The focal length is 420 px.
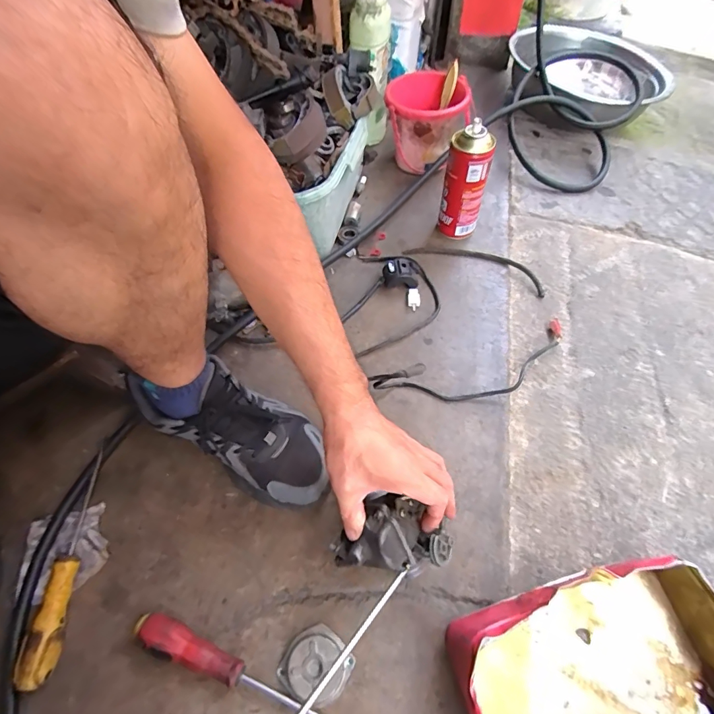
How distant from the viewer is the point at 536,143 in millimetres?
923

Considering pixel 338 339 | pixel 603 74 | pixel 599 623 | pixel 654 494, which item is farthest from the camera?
pixel 603 74

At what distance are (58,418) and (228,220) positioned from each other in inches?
16.93

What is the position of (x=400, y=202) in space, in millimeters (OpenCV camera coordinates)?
(83, -292, 799)

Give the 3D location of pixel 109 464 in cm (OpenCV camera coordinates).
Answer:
(-31.4, 13.6, 53.5)

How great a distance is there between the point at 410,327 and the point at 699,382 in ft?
1.429

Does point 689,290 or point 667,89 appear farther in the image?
point 667,89

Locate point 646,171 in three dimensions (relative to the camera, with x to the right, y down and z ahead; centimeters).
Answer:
(62.1, -39.9, 90.5)

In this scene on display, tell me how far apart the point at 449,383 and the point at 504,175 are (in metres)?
0.521

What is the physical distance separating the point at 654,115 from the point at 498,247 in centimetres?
76.6

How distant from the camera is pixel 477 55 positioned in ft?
3.546

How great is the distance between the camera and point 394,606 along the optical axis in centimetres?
44.1

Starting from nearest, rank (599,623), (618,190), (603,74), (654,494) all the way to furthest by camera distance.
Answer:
(599,623) < (654,494) < (618,190) < (603,74)

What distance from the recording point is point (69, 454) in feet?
1.793

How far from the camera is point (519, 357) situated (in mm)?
614

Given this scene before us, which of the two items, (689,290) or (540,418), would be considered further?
(689,290)

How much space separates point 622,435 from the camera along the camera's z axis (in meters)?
0.563

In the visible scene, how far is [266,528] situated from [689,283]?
803mm

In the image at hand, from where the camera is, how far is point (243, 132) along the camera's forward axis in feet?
0.990

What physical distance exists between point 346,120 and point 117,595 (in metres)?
0.699

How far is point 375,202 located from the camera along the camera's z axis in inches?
31.52

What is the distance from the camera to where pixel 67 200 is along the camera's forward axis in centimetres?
17.1
